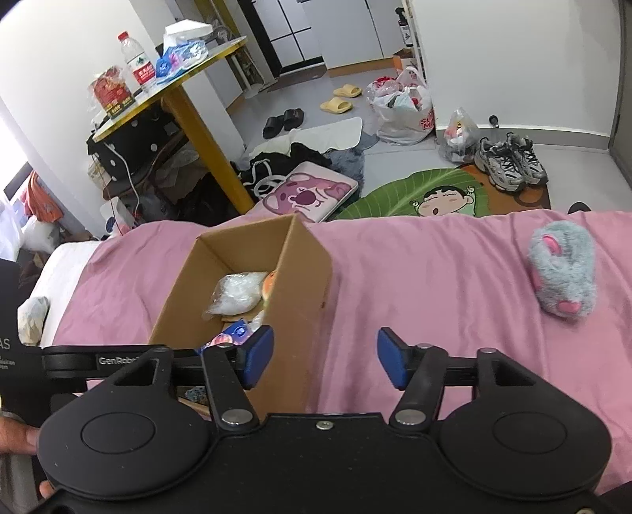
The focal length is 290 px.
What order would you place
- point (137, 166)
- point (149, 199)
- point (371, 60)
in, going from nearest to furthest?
1. point (137, 166)
2. point (149, 199)
3. point (371, 60)

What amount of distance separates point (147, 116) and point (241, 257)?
45.54 inches

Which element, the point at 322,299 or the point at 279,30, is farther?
the point at 279,30

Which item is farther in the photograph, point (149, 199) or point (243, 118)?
point (243, 118)

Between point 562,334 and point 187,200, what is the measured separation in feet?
4.630

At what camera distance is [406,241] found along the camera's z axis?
1.123 feet

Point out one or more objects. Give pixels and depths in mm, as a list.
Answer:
- yellow-legged round table (186, 78): 517 mm
- green leaf mat (434, 194): 981 mm
- pink bear cushion (309, 194): 1043 mm

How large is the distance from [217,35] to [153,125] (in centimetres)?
169.4

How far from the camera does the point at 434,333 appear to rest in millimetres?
271

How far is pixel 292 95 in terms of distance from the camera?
2.065 meters

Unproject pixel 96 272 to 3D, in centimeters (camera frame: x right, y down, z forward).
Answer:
(-56.7, 2.5, 57.7)

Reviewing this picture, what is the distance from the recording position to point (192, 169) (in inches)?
55.13

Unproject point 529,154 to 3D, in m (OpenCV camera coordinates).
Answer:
(0.735, -0.387, 0.824)

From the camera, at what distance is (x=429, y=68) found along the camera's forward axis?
2.972 feet

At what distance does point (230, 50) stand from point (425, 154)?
34.11 inches

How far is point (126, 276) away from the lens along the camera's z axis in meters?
0.505

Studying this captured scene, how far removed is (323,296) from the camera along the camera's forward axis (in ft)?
0.995

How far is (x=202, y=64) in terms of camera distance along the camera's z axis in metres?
0.518
